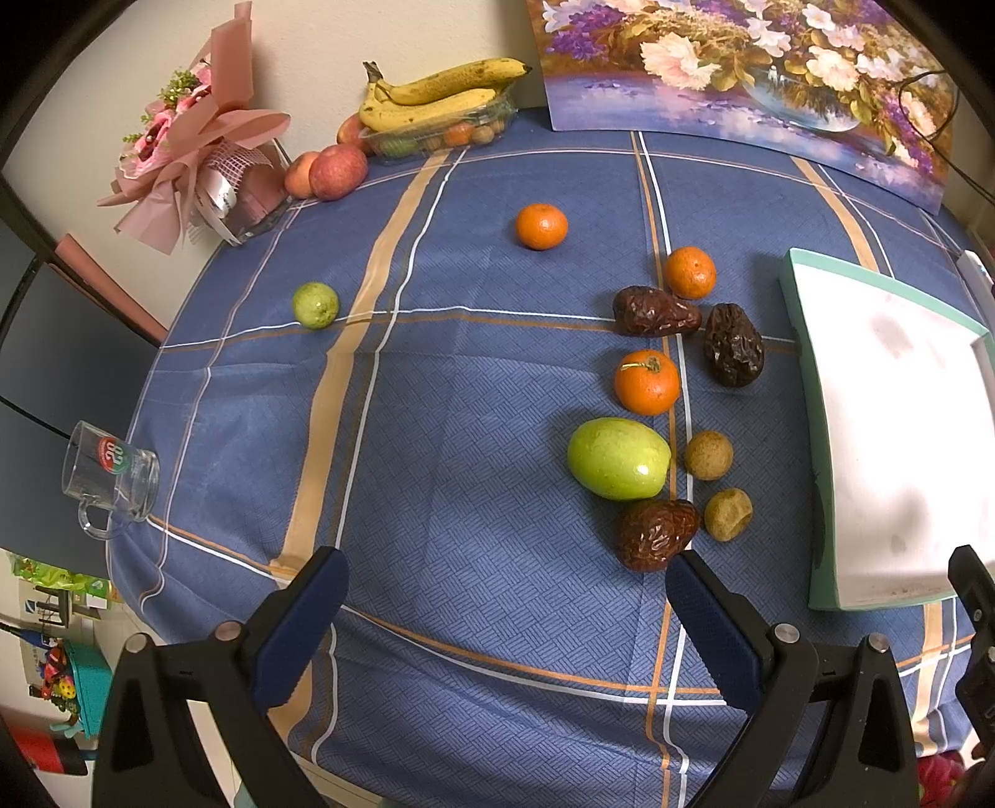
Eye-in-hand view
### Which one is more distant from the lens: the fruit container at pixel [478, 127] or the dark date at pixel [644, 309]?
The fruit container

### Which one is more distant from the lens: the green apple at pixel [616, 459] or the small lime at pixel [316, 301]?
The small lime

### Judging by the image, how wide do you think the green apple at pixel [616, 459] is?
4.8 cm

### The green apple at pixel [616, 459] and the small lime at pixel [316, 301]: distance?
24.7 cm

